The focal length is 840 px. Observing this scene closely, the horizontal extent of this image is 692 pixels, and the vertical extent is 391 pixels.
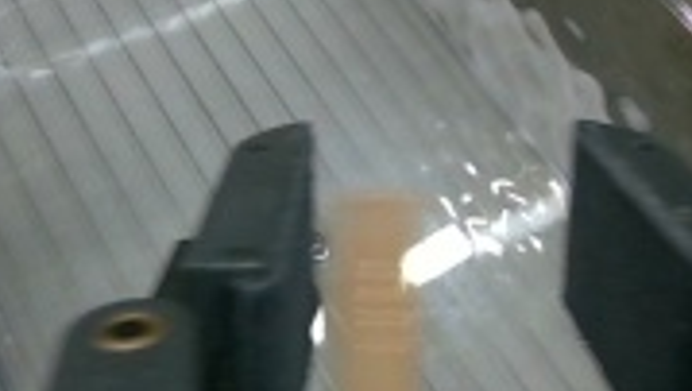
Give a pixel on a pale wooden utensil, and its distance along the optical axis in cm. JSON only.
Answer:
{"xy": [376, 381], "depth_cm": 20.7}

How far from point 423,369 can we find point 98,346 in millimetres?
150

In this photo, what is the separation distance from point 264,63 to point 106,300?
0.269ft

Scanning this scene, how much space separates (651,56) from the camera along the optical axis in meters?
0.191

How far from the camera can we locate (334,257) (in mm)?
220

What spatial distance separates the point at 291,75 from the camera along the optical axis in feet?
0.804

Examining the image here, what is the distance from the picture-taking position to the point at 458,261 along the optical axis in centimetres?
22.6

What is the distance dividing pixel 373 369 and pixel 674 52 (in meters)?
0.103

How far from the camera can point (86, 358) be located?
0.067 metres

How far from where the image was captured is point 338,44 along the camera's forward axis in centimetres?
25.3

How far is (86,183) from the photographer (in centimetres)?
21.9

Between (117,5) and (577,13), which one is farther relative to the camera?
(117,5)

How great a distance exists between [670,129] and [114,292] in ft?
0.457

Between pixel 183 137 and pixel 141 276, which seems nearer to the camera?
pixel 141 276

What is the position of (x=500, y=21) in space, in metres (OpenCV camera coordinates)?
(0.044, -0.050, 0.236)

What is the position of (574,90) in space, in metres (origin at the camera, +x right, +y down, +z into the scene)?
(0.061, -0.028, 0.221)

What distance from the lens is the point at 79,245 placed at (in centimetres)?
21.1

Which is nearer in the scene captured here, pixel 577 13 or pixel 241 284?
pixel 241 284
